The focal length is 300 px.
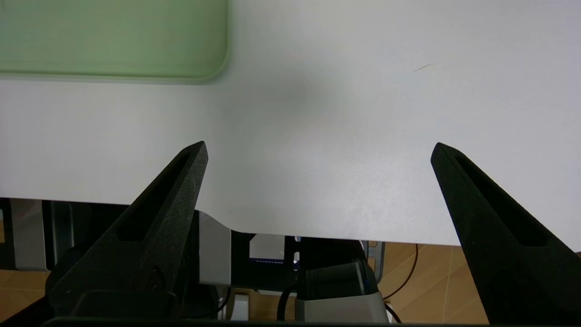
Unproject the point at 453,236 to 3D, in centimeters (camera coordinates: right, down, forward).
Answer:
(17.7, 7.8, 32.2)

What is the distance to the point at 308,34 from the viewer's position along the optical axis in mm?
302

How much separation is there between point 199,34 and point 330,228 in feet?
0.832

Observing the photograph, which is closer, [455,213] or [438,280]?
[455,213]

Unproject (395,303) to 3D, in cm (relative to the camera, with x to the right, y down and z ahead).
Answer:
(39.8, 53.5, 113.7)

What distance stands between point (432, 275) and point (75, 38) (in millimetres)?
1236

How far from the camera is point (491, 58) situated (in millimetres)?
293

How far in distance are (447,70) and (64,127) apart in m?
0.426

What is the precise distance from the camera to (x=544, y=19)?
285 mm

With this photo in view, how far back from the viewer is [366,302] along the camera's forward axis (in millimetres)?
282

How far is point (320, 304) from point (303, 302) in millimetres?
17

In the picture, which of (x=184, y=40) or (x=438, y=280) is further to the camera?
(x=438, y=280)

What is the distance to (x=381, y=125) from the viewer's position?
31.0cm

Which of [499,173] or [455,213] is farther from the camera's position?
[499,173]

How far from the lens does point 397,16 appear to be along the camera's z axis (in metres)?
0.294

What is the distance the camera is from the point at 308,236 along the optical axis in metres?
0.335

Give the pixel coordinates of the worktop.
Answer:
(317, 136)

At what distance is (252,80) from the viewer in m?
0.313
